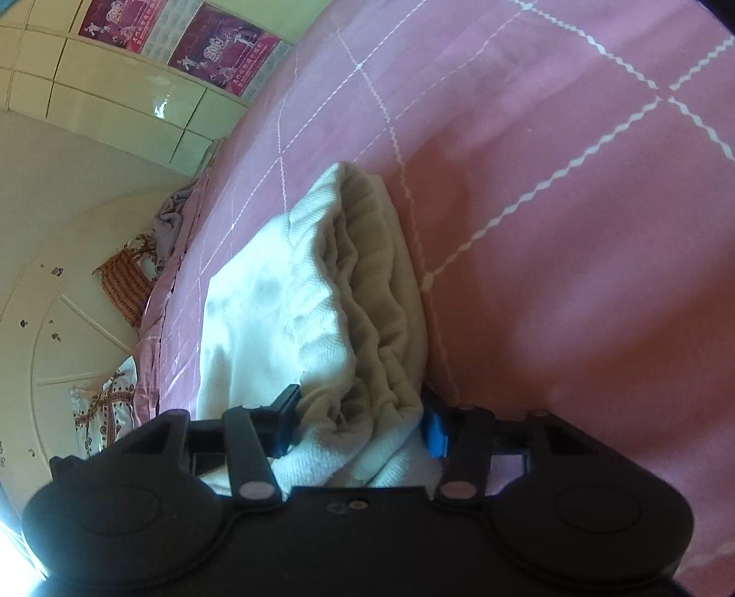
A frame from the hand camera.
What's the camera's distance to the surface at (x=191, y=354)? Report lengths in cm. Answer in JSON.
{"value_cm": 55.2}
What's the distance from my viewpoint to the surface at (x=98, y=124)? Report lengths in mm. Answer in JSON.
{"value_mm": 1313}
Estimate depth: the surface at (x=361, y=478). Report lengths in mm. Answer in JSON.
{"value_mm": 112}
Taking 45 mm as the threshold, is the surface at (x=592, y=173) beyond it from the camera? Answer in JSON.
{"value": true}
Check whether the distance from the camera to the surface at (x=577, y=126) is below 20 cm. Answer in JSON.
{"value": true}
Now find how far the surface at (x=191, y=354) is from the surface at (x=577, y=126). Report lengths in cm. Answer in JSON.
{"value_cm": 61.3}
